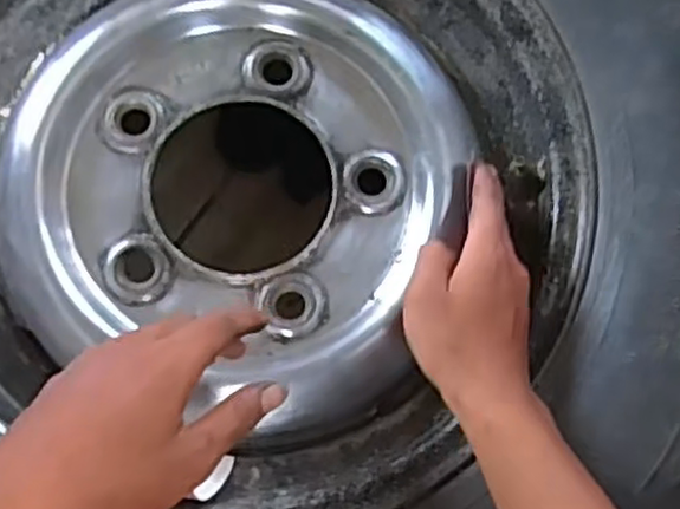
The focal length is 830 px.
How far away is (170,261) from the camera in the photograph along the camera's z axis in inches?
21.52

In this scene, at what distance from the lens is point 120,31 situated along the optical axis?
21.89 inches

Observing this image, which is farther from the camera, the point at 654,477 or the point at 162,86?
the point at 162,86

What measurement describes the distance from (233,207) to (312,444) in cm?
24.1

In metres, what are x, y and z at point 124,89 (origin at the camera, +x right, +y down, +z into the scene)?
(-0.132, -0.104, 0.565)

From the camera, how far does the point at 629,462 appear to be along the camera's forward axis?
1.473 feet

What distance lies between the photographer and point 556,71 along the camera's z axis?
0.53 m

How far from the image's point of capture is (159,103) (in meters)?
0.56

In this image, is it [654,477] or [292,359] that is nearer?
[654,477]

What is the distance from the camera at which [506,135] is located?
0.57m

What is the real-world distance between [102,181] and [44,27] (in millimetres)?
123

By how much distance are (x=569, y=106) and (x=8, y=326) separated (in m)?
0.39

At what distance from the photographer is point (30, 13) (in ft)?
1.96

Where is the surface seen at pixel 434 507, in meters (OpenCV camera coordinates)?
(0.057, 0.148, 0.473)

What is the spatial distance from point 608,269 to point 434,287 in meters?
0.12

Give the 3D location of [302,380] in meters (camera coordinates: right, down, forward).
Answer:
(-0.020, 0.078, 0.515)

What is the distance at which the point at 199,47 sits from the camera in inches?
22.29

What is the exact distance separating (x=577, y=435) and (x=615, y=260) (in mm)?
110

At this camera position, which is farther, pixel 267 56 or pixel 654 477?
pixel 267 56

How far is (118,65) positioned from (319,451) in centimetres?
27.7

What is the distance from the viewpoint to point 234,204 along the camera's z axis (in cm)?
71.0
